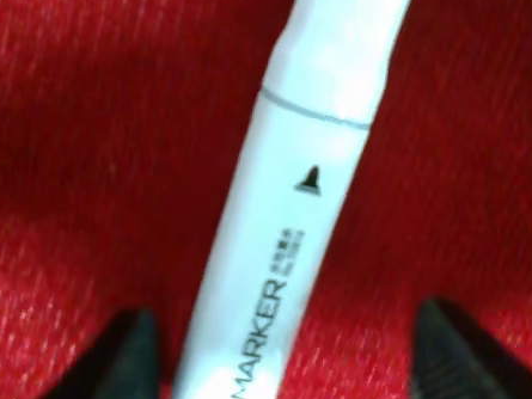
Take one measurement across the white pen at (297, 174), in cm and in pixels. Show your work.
Physical span ≈ 1.7 cm
Endpoints: (240, 155), (346, 191)
Apparent span = sqrt((346 - 240)^2 + (191 - 155)^2) = 112 px
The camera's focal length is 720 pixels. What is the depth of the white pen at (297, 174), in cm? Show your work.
Depth = focal length * physical span / apparent span = 720 * 1.7 / 112 = 10.9 cm
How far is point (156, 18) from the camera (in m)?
0.111
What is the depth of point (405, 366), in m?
0.132
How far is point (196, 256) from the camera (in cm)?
12.2
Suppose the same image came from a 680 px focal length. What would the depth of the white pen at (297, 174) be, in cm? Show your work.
Depth = focal length * physical span / apparent span = 680 * 1.7 / 112 = 10.3 cm
